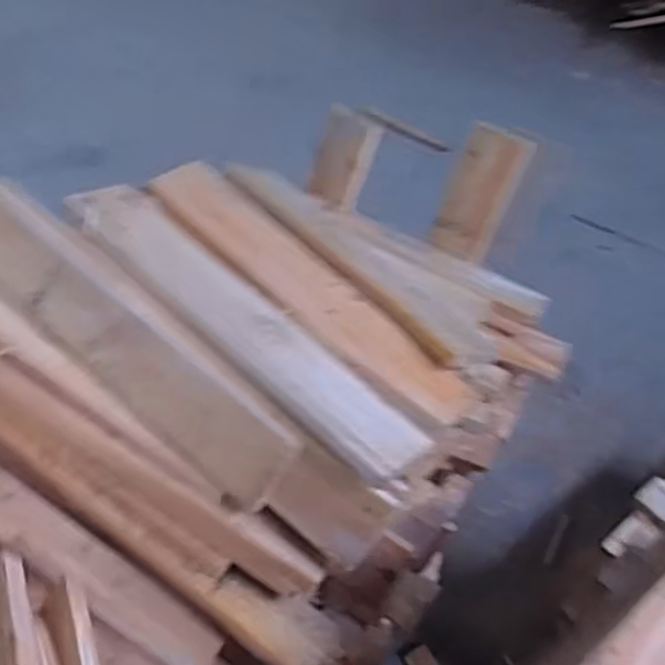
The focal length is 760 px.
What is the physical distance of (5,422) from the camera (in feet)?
2.675

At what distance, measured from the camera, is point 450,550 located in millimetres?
2422

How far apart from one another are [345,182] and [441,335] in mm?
376

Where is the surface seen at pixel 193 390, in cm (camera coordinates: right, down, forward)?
(-14.2, 5.9, 76.4)

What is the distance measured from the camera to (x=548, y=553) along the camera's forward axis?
2303 mm

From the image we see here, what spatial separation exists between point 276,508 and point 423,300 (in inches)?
13.18

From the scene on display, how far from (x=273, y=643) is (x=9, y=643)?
260 mm

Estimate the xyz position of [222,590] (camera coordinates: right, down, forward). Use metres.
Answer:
(-0.111, 0.260, 0.749)

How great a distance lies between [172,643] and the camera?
0.691 m

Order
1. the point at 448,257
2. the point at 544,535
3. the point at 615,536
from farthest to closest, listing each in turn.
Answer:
the point at 544,535 → the point at 615,536 → the point at 448,257

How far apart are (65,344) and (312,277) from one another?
303 mm

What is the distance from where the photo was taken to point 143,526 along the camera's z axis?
30.47 inches

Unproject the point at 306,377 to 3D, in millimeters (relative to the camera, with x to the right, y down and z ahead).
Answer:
(-25, 45, 749)

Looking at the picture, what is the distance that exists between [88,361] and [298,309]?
23.9 centimetres

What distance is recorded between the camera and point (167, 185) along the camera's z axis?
3.222 ft

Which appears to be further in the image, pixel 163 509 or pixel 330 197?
pixel 330 197

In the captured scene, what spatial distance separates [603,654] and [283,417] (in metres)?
0.341

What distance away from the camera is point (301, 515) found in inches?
28.34

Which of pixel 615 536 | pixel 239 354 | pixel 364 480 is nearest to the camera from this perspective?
pixel 364 480

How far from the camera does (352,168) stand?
3.749ft

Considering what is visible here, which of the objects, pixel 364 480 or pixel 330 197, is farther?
pixel 330 197

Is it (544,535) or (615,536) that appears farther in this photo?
(544,535)

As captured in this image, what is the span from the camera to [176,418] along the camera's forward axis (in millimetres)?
769
